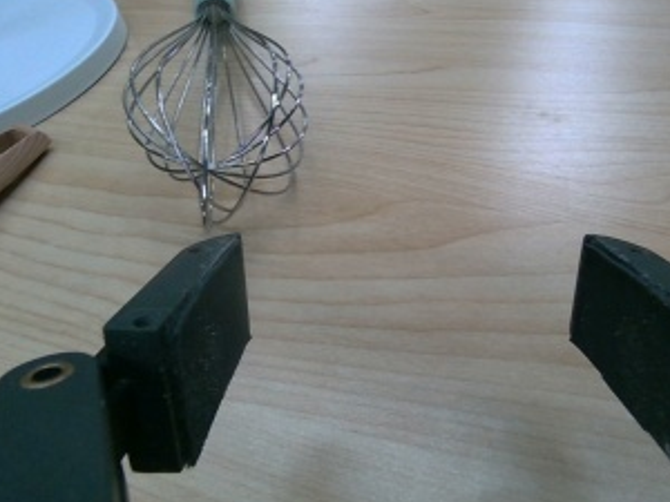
Prompt: Which of pixel (x=32, y=16) and pixel (x=541, y=456) is the camera farther from?
[A] pixel (x=541, y=456)
[B] pixel (x=32, y=16)
Response: B

Prompt: Depth estimate for pixel (x=152, y=132), please.
[A] 60 centimetres
[B] 37 centimetres
[C] 23 centimetres
Response: C

Prompt: How long would a straight line from pixel (x=353, y=429) to pixel (x=32, y=16) be?
[A] 33 centimetres
[B] 54 centimetres
Response: A

Prompt: How far back from the lens is pixel (x=353, y=429)?
[A] 6 centimetres
[B] 13 centimetres
[C] 3 centimetres
[D] 28 centimetres
Response: B

